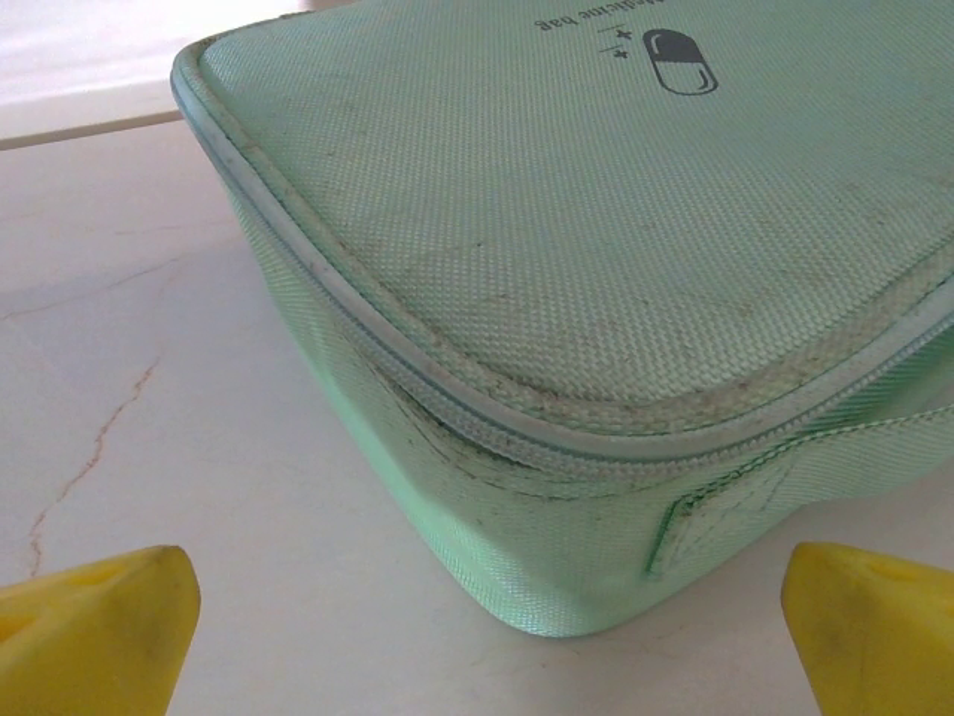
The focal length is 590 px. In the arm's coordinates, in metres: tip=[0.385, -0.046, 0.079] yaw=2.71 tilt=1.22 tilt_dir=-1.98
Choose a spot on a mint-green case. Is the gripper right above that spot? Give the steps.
Mint-green case: at (596, 299)
Spot straight below the gripper: (505, 690)
Gap right in the picture: about 0.020 m
Gap up in the picture: about 0.037 m
Picture right, in the arm's axes = (cos(yaw), sin(yaw)) = (cos(2.71), sin(2.71)) = (-0.908, 0.418)
Picture up, in the arm's axes = (-sin(yaw), cos(yaw)) = (-0.418, -0.908)
Move = gap right * picture right + gap up * picture up = 0.020 * (-0.908, 0.418) + 0.037 * (-0.418, -0.908) = (-0.034, -0.025) m
New position = tip + move = (0.385, -0.046) + (-0.034, -0.025) = (0.351, -0.071) m
Length of the move = sqrt((-0.034)^2 + (-0.025)^2) = 0.042 m
Lined up (within 0.02 m)? 0.042 >= 0.02, so no
